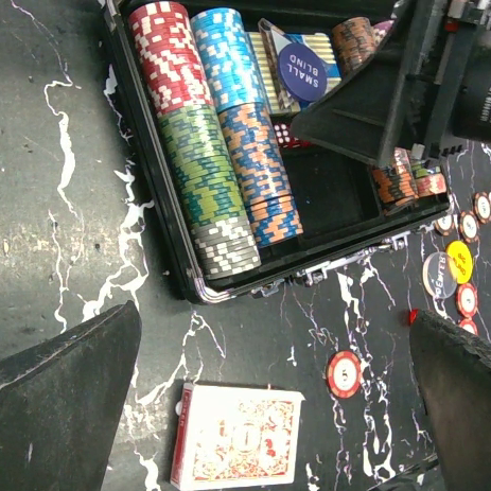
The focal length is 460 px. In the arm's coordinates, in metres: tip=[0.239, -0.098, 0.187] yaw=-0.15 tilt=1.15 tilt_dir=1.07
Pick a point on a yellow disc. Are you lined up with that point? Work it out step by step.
Yellow disc: at (459, 251)
Spot straight below the gripper: (104, 321)
Gap right in the image ≈ 0.390 m
Gap up in the image ≈ 0.083 m
Image right, in the arm's axes = (cos(yaw), sin(yaw)) = (cos(-0.15), sin(-0.15)) = (0.989, -0.149)
Image up, in the arm's axes = (-sin(yaw), cos(yaw)) = (0.149, 0.989)
Move = gap right × image right + gap up × image up = 0.390 × (0.989, -0.149) + 0.083 × (0.149, 0.989) = (0.398, 0.024) m
Target = tip + move = (0.239, -0.098) + (0.398, 0.024) = (0.637, -0.074) m
Length of the move = √(0.398² + 0.024²) = 0.399 m
Lined up (within 0.02 m)? 0.399 ≥ 0.02, so no
